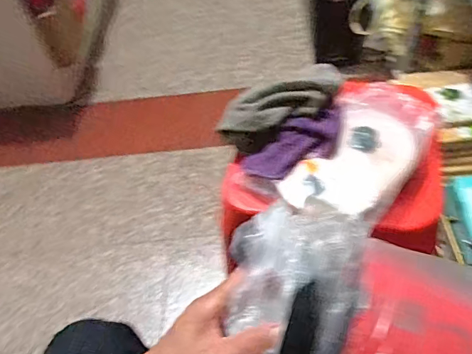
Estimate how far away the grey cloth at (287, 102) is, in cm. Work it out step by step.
Edge pixels: (223, 138), (336, 69)
Actual size: about 18.8 cm
Size in the image = sqrt((336 - 223)^2 + (138 - 69)^2) = 132 px
Focal length: about 420 px
Depth = focal length * actual size / size in the image = 420 * 18.8 / 132 = 59.8 cm
